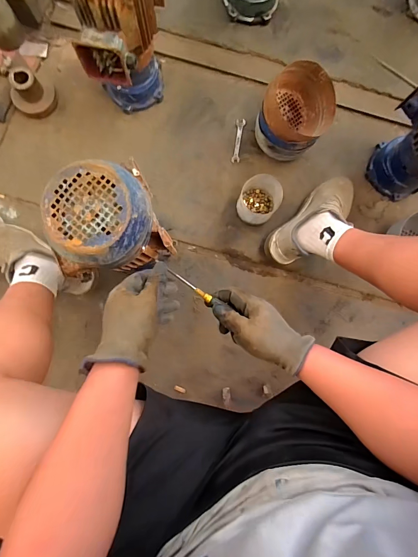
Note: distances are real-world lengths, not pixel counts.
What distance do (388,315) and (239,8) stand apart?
1.023 meters

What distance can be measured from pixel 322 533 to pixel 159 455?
0.219 metres

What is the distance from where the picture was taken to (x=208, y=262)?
891mm

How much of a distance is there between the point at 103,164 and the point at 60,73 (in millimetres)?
705

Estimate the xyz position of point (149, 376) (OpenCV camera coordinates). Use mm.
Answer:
(-161, 265, 836)

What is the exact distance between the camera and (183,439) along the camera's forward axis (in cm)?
43.8

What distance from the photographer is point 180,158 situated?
36.08 inches

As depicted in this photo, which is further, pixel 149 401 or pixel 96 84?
pixel 96 84

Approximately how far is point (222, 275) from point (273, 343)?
450 millimetres

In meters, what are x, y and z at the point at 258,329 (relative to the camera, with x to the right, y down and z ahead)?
(0.073, 0.075, 0.453)

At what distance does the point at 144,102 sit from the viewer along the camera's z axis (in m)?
0.900

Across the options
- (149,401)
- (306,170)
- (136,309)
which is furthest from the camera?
(306,170)

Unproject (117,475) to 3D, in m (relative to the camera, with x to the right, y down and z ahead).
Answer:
(-0.105, 0.225, 0.352)

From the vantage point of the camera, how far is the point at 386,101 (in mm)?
976

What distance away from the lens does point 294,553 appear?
25.4 centimetres

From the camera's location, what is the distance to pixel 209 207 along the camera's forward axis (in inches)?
35.78

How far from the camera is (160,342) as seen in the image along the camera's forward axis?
854mm

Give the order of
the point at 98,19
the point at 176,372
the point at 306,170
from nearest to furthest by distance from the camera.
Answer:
the point at 98,19, the point at 176,372, the point at 306,170

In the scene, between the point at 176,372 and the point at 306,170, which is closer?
the point at 176,372

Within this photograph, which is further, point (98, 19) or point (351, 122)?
point (351, 122)

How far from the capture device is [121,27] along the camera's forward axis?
65.4 cm

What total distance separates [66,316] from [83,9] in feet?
2.377

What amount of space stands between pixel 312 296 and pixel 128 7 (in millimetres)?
804
